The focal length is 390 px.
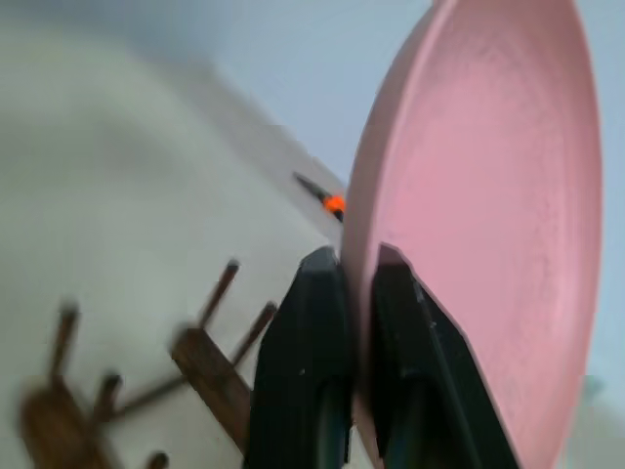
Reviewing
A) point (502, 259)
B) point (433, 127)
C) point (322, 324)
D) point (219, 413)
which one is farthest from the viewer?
point (219, 413)

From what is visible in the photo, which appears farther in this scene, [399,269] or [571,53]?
[571,53]

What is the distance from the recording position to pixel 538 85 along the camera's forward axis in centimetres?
16.8

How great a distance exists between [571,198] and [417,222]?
0.130 meters

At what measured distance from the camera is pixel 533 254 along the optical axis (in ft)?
0.638

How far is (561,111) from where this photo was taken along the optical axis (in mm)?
180

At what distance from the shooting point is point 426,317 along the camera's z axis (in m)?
0.067

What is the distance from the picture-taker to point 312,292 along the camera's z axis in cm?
7.0

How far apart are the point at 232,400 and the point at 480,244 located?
7.55 inches

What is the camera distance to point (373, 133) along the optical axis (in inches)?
3.19

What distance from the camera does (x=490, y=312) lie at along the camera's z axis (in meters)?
0.171

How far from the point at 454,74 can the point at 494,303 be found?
0.103 metres

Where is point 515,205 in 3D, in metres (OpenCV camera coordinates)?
(0.098, -0.013, 0.180)

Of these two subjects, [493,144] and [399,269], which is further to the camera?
[493,144]

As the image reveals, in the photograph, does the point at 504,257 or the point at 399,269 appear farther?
the point at 504,257

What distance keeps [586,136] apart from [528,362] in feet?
0.382

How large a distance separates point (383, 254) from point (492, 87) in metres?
0.109

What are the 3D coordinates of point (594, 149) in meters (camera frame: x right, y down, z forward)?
(0.147, -0.044, 0.195)

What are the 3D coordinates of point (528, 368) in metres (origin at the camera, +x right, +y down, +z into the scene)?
(0.108, 0.066, 0.186)

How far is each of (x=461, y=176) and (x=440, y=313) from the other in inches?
3.51

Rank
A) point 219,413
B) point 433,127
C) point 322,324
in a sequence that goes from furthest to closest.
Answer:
point 219,413 → point 433,127 → point 322,324

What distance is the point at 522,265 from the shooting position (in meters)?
0.190

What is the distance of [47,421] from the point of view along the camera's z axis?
0.664ft
